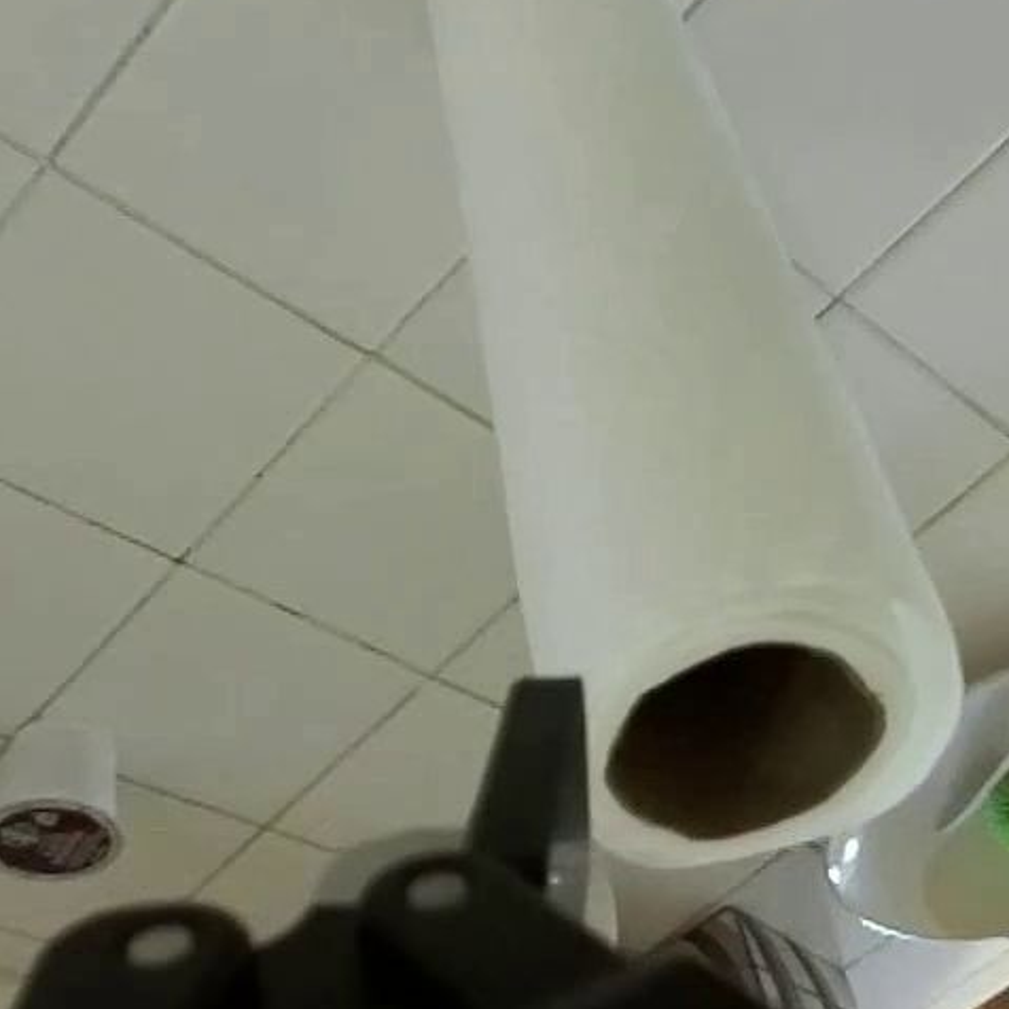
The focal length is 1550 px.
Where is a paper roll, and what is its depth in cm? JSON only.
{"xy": [734, 607], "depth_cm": 21.3}
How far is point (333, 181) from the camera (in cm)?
45.8
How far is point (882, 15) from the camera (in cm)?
46.0
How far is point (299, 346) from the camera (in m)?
0.495
